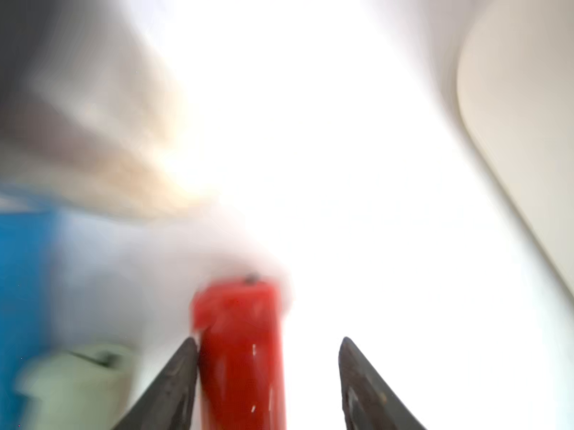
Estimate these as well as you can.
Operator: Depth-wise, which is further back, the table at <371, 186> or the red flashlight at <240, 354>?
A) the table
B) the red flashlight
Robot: A
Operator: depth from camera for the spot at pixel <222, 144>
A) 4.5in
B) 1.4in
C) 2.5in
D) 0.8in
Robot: A
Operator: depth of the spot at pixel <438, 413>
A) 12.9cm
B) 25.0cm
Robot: A
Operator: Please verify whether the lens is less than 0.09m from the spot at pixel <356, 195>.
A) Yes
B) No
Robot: B
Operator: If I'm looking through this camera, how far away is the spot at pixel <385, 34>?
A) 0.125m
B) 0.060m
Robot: A
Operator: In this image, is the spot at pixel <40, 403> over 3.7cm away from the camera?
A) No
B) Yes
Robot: B
